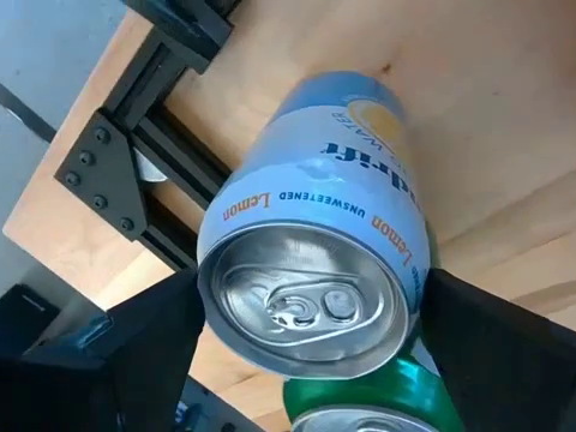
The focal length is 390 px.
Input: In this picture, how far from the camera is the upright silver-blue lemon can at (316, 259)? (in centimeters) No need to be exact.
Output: 9 cm
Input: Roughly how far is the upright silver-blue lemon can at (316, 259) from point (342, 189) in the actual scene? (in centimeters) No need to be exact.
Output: 2 cm
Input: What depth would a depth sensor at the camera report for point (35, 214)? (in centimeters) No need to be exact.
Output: 24 cm
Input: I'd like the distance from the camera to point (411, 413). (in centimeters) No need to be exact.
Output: 13 cm
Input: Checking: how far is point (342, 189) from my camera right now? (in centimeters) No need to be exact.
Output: 9 cm
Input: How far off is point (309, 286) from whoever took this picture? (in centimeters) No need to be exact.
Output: 10 cm
